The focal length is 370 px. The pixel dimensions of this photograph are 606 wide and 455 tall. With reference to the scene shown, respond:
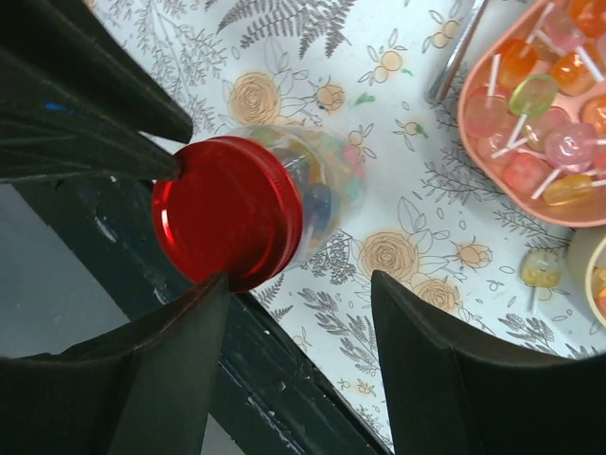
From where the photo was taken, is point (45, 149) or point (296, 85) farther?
point (296, 85)

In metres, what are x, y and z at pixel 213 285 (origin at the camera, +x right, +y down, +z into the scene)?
(-0.030, 0.018, 0.124)

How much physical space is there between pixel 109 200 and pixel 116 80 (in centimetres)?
25.2

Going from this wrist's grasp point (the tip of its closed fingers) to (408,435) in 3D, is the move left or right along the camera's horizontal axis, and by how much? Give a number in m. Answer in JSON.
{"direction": "right", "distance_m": 0.029}

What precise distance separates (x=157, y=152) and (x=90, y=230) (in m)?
0.279

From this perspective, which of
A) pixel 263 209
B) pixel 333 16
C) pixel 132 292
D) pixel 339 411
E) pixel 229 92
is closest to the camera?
pixel 263 209

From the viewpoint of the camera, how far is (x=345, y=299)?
28.0cm

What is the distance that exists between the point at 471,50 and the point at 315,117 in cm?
10.1

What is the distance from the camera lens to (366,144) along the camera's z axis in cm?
24.7

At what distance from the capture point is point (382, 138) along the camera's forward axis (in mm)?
243

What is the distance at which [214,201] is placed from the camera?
14.3 centimetres

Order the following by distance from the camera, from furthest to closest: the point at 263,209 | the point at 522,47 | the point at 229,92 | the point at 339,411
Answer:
the point at 339,411 > the point at 229,92 > the point at 522,47 > the point at 263,209

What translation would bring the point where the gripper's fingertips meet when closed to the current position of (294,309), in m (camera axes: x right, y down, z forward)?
(-0.006, 0.043, 0.149)

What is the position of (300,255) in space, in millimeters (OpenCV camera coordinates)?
(-1, 10, 160)

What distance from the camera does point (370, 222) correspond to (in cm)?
25.9

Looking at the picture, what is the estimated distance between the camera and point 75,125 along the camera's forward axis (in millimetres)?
106

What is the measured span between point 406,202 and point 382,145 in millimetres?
41

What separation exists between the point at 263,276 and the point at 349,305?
0.150 m

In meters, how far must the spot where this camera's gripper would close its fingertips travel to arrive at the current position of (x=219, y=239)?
0.036

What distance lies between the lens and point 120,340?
0.259 ft

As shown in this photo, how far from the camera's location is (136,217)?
1.097 feet

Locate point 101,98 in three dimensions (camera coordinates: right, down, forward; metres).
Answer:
(-0.071, -0.047, 0.129)

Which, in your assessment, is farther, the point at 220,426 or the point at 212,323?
the point at 220,426

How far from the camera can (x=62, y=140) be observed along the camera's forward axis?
0.359ft

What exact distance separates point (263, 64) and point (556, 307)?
0.817 ft

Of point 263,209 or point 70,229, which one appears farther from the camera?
point 70,229

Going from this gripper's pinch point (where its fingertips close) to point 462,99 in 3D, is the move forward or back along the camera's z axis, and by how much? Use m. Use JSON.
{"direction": "forward", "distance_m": 0.033}
